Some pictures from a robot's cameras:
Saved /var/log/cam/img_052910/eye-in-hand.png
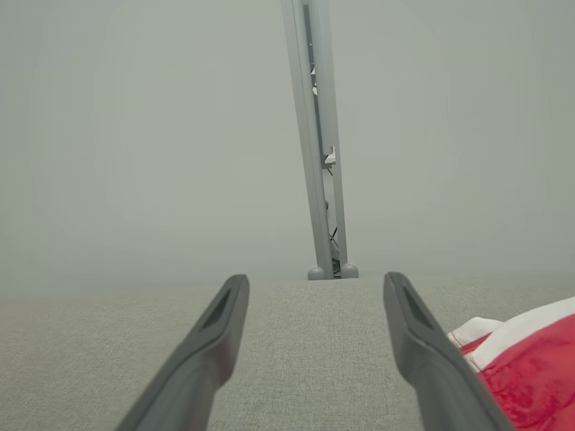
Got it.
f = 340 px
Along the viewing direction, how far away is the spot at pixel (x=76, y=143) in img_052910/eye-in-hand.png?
74.7 centimetres
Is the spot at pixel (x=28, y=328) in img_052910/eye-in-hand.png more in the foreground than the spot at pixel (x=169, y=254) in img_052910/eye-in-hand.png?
yes
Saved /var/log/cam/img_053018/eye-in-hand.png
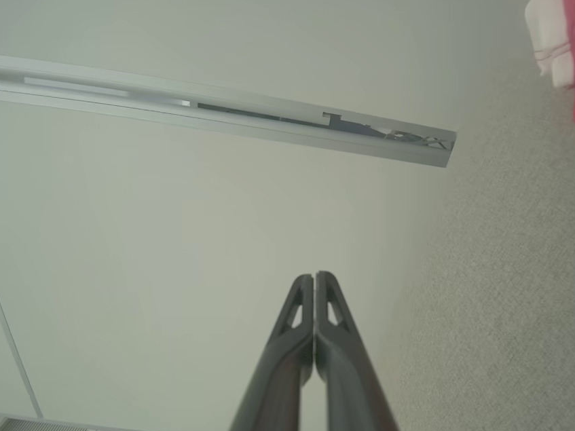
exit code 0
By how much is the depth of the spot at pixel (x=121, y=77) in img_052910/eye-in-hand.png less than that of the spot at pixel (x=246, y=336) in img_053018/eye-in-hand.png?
14.1 centimetres
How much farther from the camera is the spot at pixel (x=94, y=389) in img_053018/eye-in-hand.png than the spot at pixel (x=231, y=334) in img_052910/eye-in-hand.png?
82.8 centimetres
